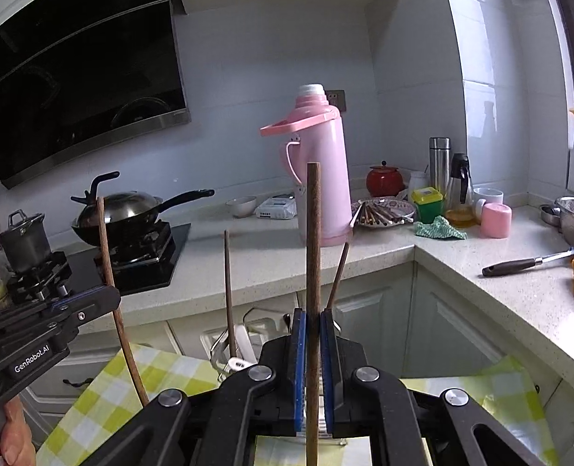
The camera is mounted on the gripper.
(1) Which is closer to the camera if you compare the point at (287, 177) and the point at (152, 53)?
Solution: the point at (152, 53)
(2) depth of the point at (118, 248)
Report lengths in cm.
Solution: approximately 71.5 centimetres
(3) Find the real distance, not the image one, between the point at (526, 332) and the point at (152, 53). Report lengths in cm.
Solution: approximately 112.5 centimetres
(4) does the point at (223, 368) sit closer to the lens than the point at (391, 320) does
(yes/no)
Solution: yes
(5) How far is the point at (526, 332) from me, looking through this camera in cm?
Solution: approximately 29.5 centimetres
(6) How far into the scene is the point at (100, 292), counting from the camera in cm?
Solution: approximately 16.9 centimetres
